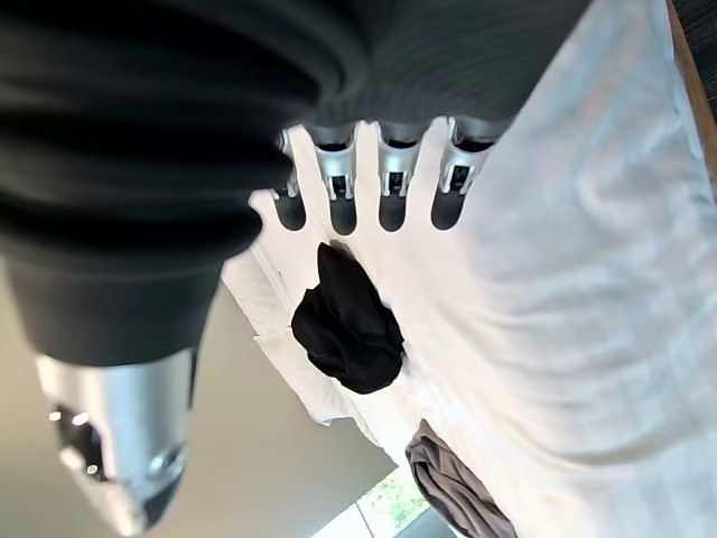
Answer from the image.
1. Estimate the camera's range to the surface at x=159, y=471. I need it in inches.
It's 3.0in away.
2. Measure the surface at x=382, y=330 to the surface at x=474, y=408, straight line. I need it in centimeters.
17.1cm
